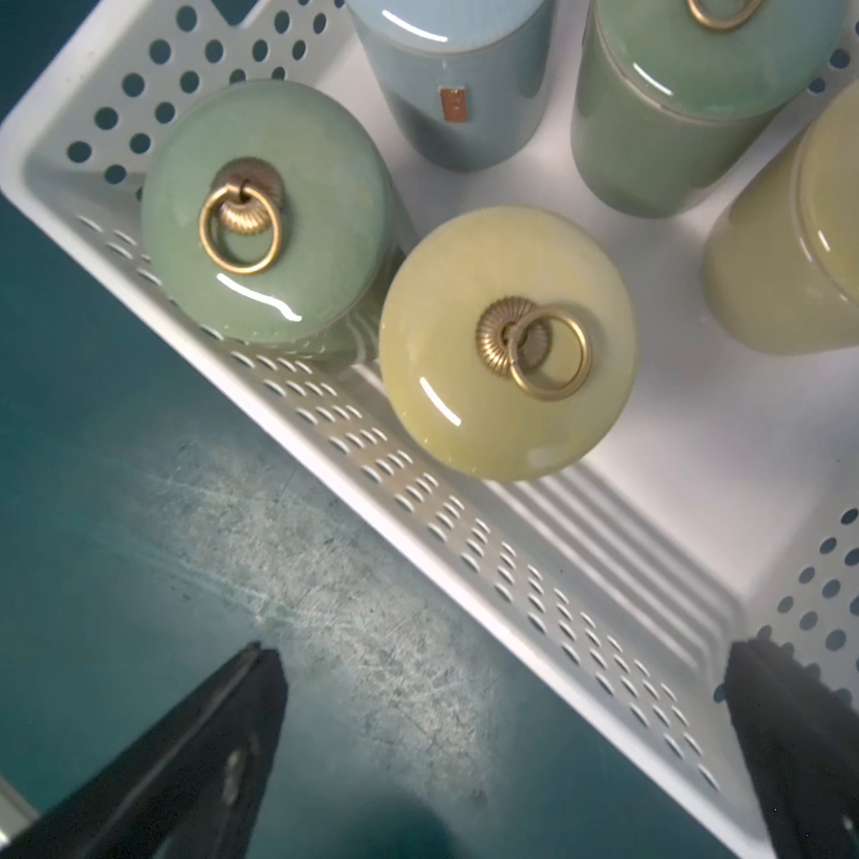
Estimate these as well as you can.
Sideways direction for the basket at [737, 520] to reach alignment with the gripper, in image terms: left.
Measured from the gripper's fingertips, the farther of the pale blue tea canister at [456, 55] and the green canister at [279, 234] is the pale blue tea canister.
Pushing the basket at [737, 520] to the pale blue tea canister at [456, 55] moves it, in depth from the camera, closer
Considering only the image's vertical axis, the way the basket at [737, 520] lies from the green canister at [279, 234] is down.
